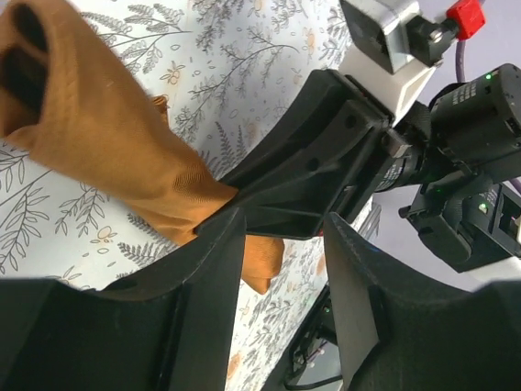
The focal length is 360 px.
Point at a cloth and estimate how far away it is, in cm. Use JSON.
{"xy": [74, 108], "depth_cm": 12.4}
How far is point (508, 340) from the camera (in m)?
0.031
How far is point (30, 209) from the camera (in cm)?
16.2
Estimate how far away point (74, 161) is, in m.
0.137
